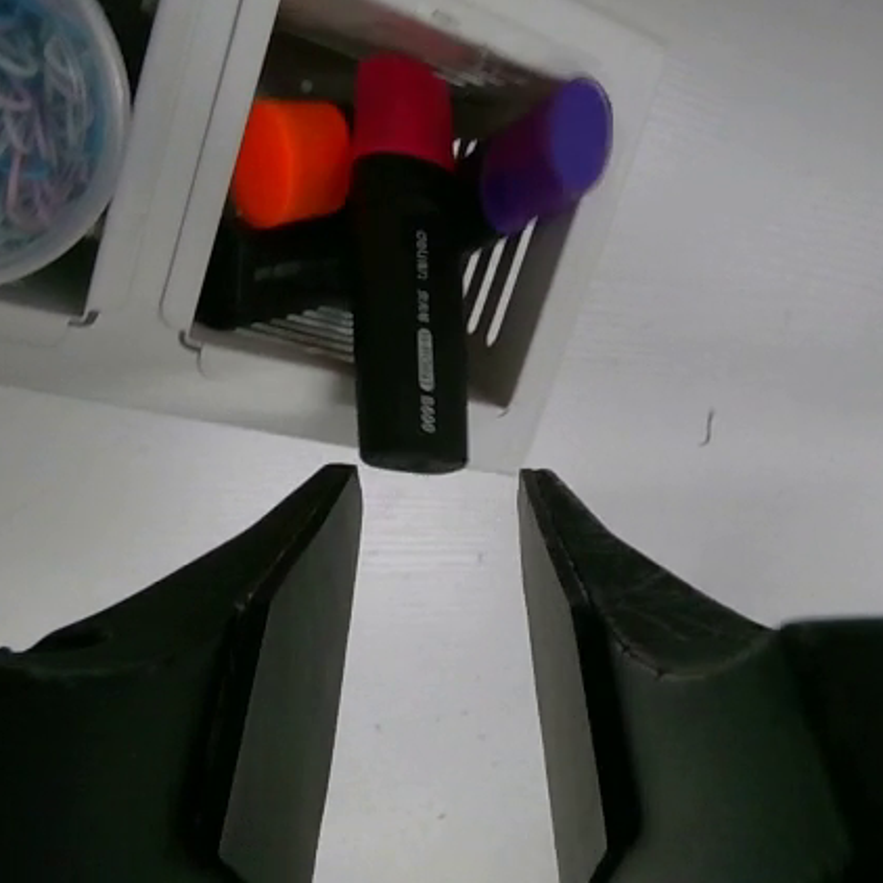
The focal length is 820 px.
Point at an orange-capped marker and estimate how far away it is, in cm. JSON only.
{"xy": [291, 162], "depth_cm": 17.3}
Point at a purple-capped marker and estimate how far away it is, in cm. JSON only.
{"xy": [547, 153], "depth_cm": 15.9}
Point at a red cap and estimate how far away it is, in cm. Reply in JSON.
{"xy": [402, 109], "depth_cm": 16.5}
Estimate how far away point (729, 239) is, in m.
0.36
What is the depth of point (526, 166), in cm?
16.1
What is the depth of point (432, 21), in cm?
16.1
